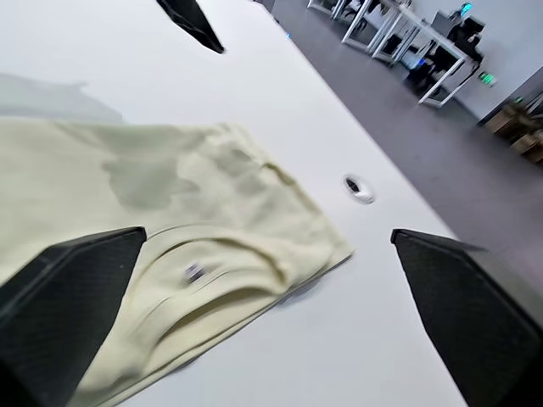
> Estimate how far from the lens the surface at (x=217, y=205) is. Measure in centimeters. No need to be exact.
27 centimeters
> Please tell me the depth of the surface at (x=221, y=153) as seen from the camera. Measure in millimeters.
320 millimeters
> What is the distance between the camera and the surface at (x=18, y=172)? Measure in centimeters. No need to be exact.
20 centimeters
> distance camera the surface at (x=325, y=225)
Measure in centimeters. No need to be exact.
32 centimeters
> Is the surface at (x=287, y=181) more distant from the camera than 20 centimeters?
Yep
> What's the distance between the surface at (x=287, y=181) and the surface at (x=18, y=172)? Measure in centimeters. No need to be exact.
26 centimeters
